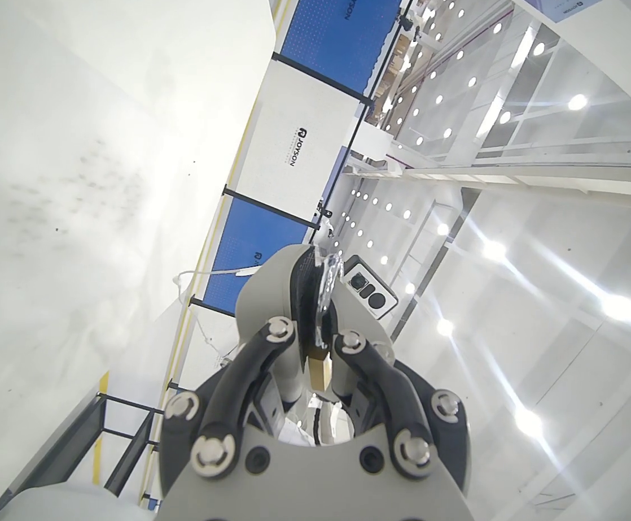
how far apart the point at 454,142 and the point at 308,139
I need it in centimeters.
527.3 centimeters or so.
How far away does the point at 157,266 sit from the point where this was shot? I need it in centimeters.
Roughly 41.5 centimeters.
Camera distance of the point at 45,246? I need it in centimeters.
Its depth is about 18.9 centimeters.
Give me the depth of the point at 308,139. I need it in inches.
I'd estimate 120.0 inches.
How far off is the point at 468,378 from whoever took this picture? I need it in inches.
Its depth is about 222.5 inches.
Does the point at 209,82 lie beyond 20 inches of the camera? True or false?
false
